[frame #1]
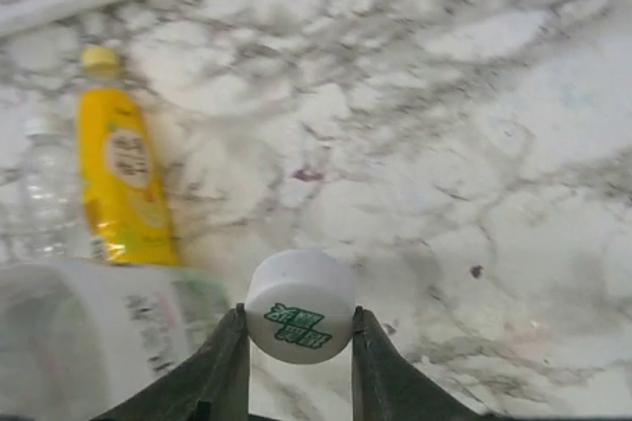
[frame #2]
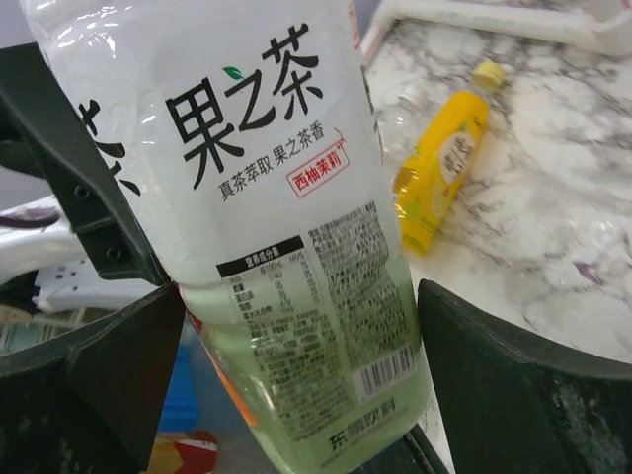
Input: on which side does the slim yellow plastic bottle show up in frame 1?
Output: left
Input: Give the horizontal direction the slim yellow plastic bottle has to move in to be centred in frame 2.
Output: left
